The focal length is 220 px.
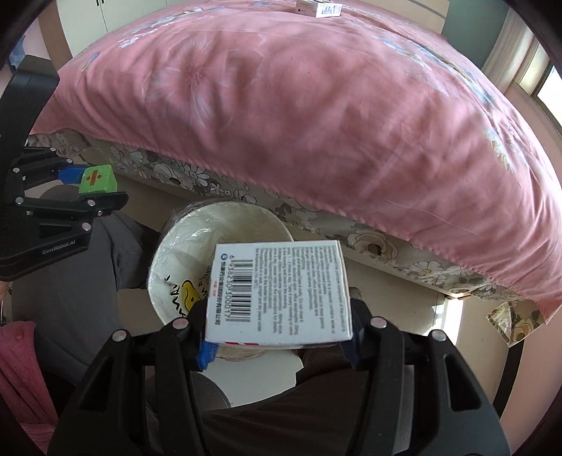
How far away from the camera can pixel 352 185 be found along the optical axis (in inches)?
7.63

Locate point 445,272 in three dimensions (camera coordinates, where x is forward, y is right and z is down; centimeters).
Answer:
(25.2, 25.5, 6.5)

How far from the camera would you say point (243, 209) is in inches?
14.08

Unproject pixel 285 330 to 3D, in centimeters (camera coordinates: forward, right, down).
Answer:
(7.1, 0.2, 3.6)

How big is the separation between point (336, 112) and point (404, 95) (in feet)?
0.22

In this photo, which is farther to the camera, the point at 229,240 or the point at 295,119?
the point at 229,240

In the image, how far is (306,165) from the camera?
0.20 m

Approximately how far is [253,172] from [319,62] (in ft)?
0.45

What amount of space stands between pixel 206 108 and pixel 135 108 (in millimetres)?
115

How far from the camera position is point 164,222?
2.059 feet

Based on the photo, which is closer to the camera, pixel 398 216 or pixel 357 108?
pixel 357 108

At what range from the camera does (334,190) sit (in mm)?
209

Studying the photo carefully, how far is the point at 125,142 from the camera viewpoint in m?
0.26

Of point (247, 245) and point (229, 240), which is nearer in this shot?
point (247, 245)

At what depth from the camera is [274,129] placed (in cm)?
18.0

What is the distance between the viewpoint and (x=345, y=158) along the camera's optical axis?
17.6 cm

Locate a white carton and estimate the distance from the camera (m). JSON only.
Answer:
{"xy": [281, 291], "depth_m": 0.079}

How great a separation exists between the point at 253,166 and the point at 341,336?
0.20 meters
